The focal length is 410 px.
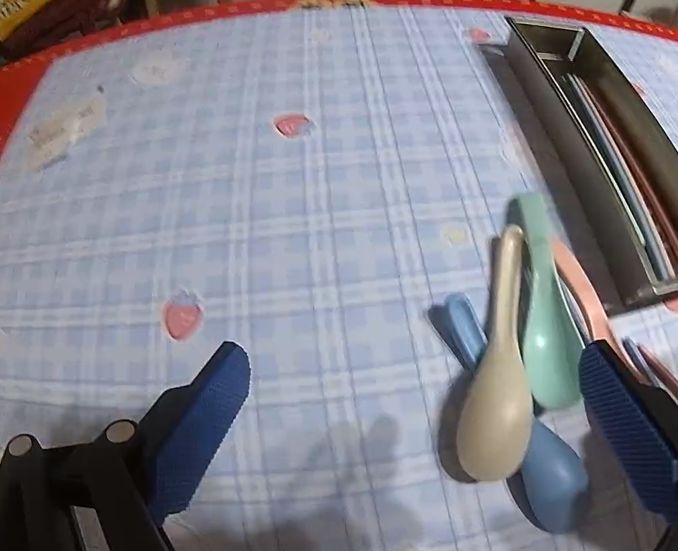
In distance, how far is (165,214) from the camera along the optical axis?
0.870ft

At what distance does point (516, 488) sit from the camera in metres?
0.18

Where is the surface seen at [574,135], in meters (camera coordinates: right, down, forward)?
(0.166, -0.099, 0.248)

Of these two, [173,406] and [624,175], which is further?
[624,175]

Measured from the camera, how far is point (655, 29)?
0.40m

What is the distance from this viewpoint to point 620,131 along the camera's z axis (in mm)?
288

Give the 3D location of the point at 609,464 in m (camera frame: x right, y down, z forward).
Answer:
(0.147, 0.114, 0.180)

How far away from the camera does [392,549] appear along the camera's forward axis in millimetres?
174

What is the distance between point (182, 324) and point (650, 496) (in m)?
0.23

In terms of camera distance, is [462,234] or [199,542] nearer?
[199,542]

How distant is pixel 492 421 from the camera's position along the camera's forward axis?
0.585ft

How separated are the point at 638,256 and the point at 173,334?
0.28m

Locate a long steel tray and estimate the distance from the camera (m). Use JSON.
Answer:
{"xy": [676, 204], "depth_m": 0.237}

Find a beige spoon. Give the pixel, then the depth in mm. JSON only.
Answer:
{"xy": [498, 398], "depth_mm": 183}

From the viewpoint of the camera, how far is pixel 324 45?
347mm

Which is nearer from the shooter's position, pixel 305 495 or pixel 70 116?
pixel 305 495

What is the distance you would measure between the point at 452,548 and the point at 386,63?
36.6cm

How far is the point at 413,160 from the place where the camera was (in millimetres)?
279

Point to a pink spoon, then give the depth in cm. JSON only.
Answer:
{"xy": [576, 275], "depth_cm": 21.4}

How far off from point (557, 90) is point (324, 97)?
7.32 inches

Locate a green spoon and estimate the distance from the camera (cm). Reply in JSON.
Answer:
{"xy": [545, 331], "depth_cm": 21.0}

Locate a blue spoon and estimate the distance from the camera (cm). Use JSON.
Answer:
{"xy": [549, 465], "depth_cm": 17.2}
